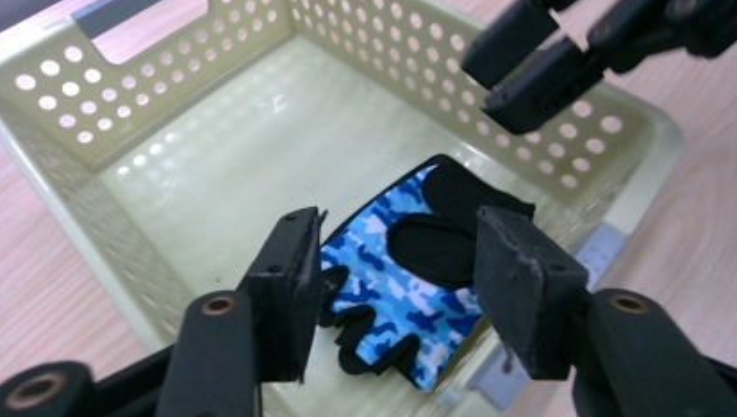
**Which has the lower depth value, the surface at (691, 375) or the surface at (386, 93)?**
surface at (691, 375)

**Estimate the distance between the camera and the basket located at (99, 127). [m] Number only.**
0.256

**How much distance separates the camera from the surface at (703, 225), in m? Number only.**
0.224

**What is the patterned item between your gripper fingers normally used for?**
Protecting the hand, such as during sport or cycling.

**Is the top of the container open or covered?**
The top of the container is open.

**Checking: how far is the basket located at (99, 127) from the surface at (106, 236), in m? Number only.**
0.121

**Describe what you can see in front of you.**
A pale green plastic basket with rows of round holes in its sides sits on a light wood-look surface. Inside it lies a fingerless glove with a blue camouflage pattern and black trim. My black gripper fingers are in the foreground, and another black gripper-like part reaches in at the top right.

